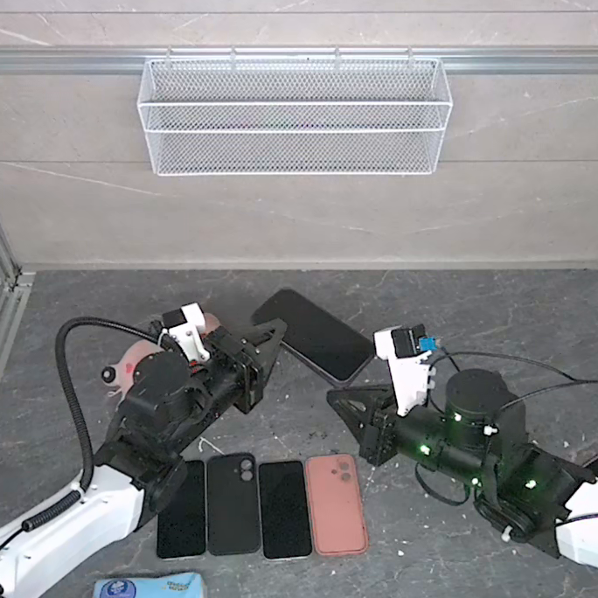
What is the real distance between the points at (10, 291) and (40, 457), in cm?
41.7
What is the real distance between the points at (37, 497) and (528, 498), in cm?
69.2
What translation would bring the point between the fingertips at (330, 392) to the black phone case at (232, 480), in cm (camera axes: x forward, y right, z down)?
19.9, -13.2, 15.3
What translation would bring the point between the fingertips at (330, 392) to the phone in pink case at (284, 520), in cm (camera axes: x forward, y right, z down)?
16.0, -5.5, 20.0
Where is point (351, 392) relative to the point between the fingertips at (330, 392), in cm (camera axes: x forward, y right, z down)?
-3.5, 2.0, -0.4
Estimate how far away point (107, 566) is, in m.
0.867
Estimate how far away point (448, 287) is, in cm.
120.8
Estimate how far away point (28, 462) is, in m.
0.965
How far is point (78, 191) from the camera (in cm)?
113.2
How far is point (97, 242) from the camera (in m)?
1.225
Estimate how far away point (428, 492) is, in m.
0.706
